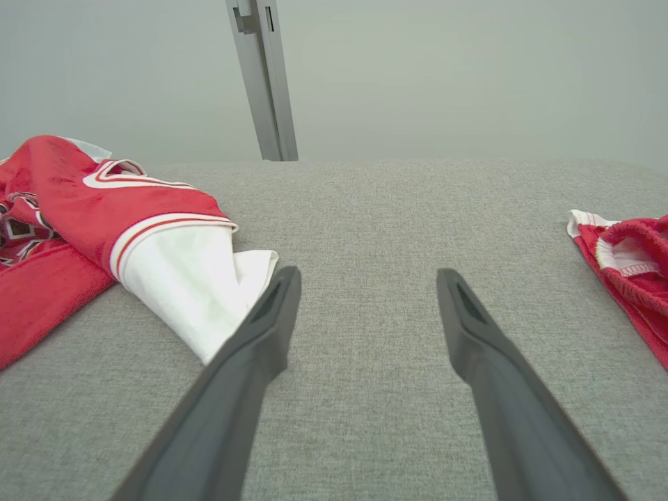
Guess how far the grey post is from the lens. Measure in cm. Roughly is fine.
62 cm
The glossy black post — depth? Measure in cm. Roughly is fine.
Glossy black post not visible
